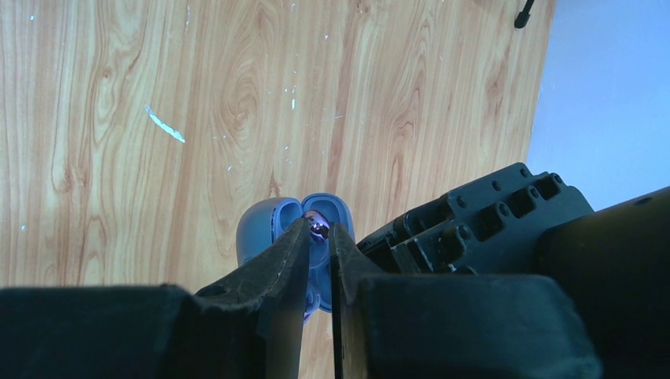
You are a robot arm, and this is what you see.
(1) Please verify whether the lens is less than 10 cm from the pale purple earbud @ <320, 227>. Return a boolean.
Solution: false
(2) Please verify whether the lens is less than 100 cm from the point at <559, 155>. Return a boolean.
Solution: true
(3) Please verify whether the lens is less than 5 cm from the point at <398, 257>. Return a boolean.
Solution: false
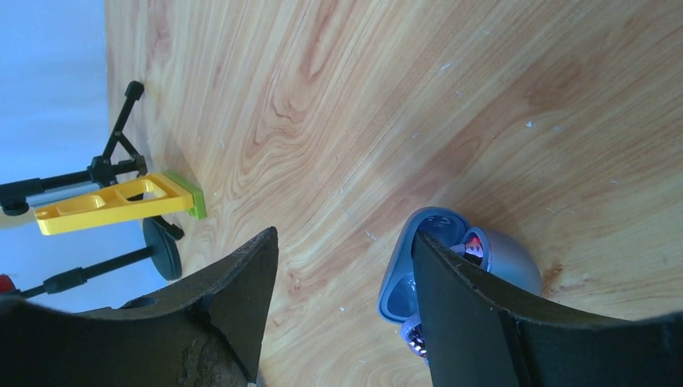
(4) Please verify whether the lens is less than 20 cm from the table @ <482, 97>. Return a boolean.
Solution: true
(5) Please verify whether the lens is less than 30 cm from the charging case @ <397, 272>. Return a boolean.
Solution: true
(6) Please verify whether the lens is less than 40 cm from the point at <188, 52>. Return a boolean.
Solution: true
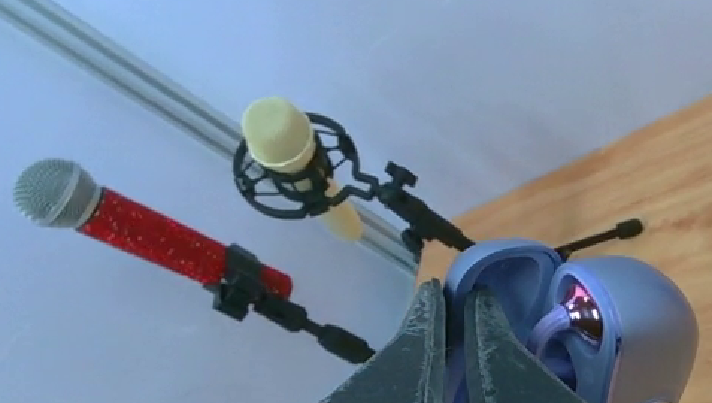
(7) Please verify whether the lens is less than 8 cm from the glossy pinkish-purple earbud @ <582, 311>. Return a boolean.
Solution: false
(8) Please verify whether the lens is less than 40 cm from the point at <559, 151>. Return a boolean.
Solution: false
(9) Please verify whether the lens is less than 80 cm from the point at <15, 172>. Return a boolean.
Solution: true
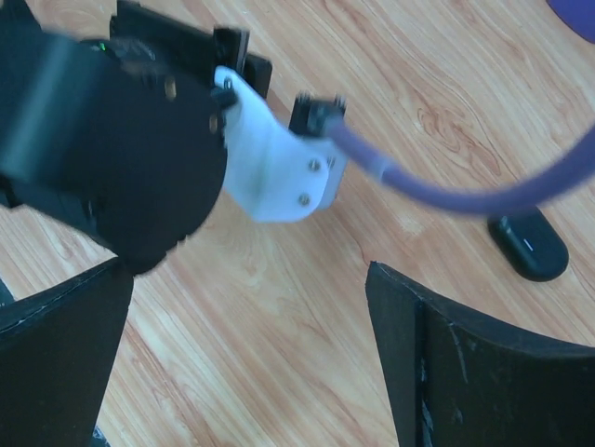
(10) Please verify whether the lens is less than 60 cm from the closed black oval case @ <529, 245>. Return a boolean.
Solution: true
(11) Please verify whether the lens is less than 6 cm from the point at <58, 72>. Return a boolean.
Solution: false
(12) Please verify whether the lens is less than 23 cm from the point at <145, 89>. Return a boolean.
Solution: true
